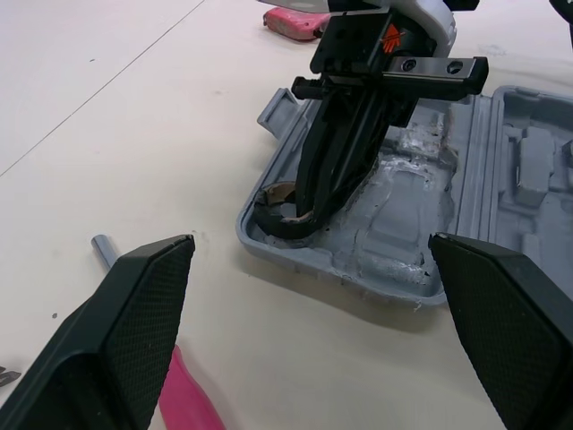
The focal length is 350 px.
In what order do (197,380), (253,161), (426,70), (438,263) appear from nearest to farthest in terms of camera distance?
(438,263)
(426,70)
(197,380)
(253,161)

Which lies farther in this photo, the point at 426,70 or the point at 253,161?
the point at 253,161

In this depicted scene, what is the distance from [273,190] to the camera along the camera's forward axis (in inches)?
8.27

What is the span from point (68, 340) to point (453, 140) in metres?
0.25

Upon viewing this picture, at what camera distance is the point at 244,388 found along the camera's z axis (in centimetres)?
17.0

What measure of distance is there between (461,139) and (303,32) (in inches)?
7.99

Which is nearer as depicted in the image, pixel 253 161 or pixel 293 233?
pixel 293 233

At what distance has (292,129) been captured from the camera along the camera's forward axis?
9.83 inches

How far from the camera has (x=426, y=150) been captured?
0.803 ft

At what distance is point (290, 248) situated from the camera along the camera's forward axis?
19.2cm

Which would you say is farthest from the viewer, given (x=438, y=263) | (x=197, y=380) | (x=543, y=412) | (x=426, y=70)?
(x=197, y=380)

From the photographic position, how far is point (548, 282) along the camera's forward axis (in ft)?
0.21

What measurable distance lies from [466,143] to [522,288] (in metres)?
0.20

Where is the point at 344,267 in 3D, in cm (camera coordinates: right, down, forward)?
(3.3, 2.9, 19.3)

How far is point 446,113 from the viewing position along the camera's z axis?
0.27 metres

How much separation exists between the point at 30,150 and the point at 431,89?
309 mm

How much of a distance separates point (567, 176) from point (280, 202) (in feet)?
0.61

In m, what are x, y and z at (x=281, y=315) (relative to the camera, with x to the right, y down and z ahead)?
(-0.002, 0.054, 0.190)

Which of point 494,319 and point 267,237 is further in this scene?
point 267,237

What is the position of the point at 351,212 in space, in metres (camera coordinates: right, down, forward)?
(0.041, -0.001, 0.216)

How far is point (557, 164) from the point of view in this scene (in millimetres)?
230

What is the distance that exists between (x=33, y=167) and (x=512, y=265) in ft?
1.07

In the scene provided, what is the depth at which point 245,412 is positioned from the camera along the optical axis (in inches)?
6.46
